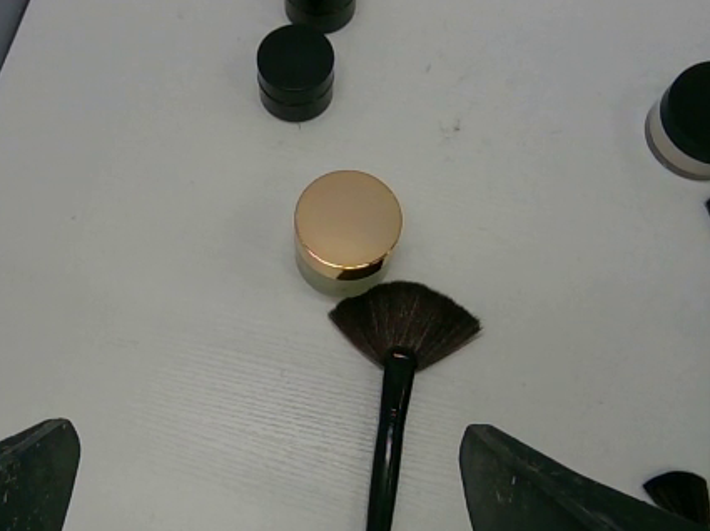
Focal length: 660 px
* **distance between the compact located at (348, 229) and the fan brush located at (388, 433):** 0.107 m.
* **estimated width of the compact located at (348, 229):** 0.053 m.
* **camera-to-compact located at (348, 229) distance:** 0.328 m.
